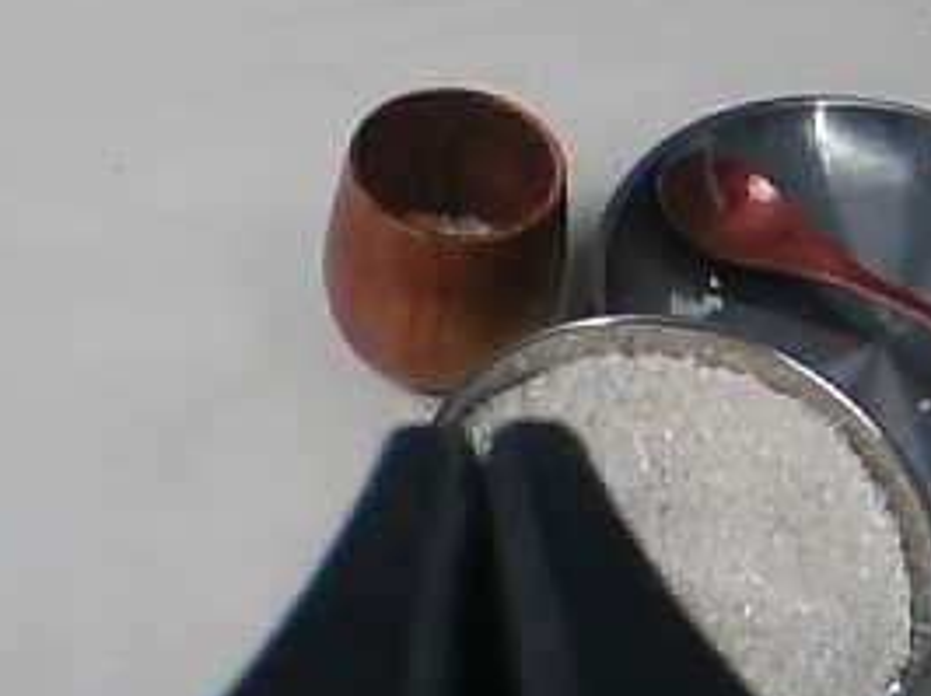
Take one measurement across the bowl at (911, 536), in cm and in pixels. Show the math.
Actual span ~ 12.7 cm
Opposite edges: (557, 329), (923, 660)
Apparent span = sqrt((923 - 557)**2 + (660 - 329)**2) = 493 px
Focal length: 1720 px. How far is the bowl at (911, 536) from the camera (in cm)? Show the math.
Depth = focal length * actual span / apparent span = 1720 * 12.7 / 493 = 44.3 cm
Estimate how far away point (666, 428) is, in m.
0.481
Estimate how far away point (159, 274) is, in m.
0.571
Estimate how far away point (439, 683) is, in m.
0.083
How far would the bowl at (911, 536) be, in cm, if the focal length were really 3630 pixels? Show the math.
Depth = focal length * actual span / apparent span = 3630 * 12.7 / 493 = 93.5 cm
